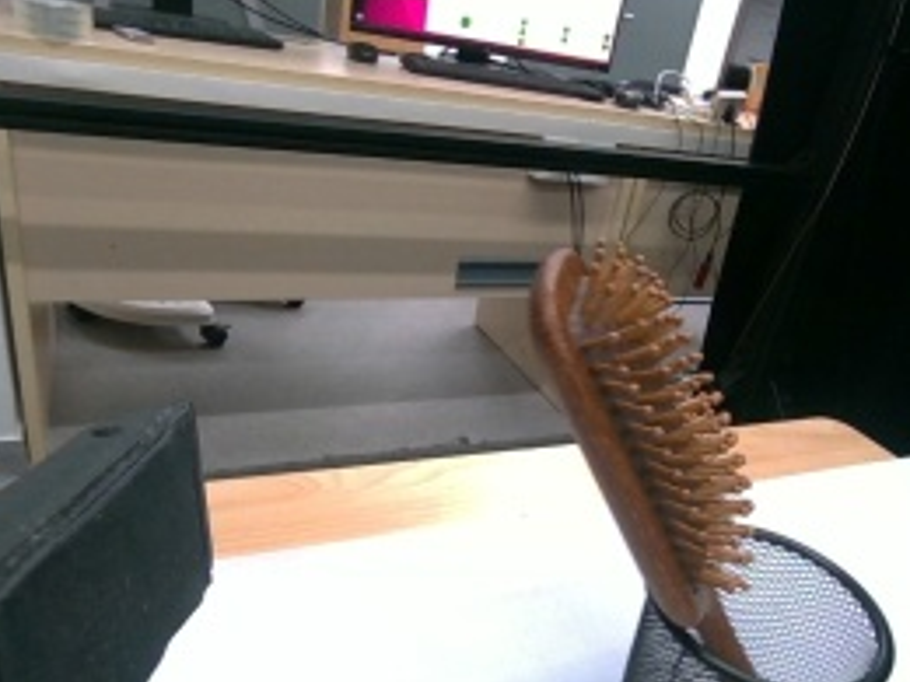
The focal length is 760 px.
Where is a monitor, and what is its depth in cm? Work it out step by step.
Position in the image: (516, 8)
Edges: (351, 15), (621, 15)
Size in pixels = 621 − 351 = 270 px
True size ≈ 61.9 cm
Depth = focal length × true size ÷ size in pixels = 760 × 61.9 ÷ 270 = 174.2 cm
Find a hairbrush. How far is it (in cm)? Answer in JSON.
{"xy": [642, 407], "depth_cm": 22.1}
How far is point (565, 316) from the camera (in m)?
0.22
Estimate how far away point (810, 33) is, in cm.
128.7
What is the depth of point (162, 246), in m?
1.32
